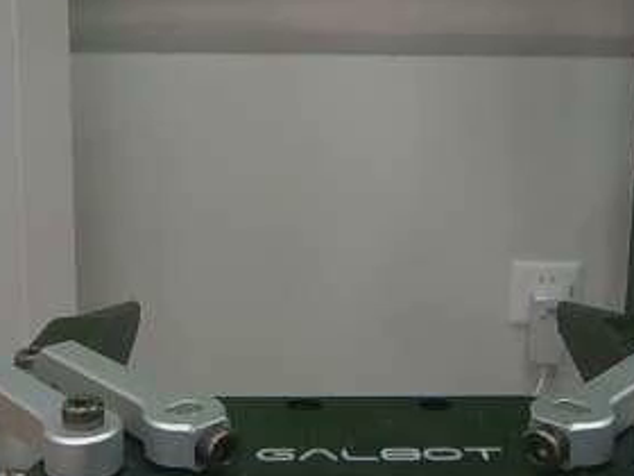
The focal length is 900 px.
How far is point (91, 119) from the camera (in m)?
1.109
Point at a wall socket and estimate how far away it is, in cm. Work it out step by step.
Position in the image: (555, 277)
Opposite edges: (510, 292), (576, 292)
Apparent size = 576 - 510 = 66 px
Physical size ≈ 7.9 cm
Distance from the camera = focal length * physical size / apparent size = 900 * 7.9 / 66 = 107.7 cm
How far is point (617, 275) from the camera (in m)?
1.105
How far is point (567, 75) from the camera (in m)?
1.068
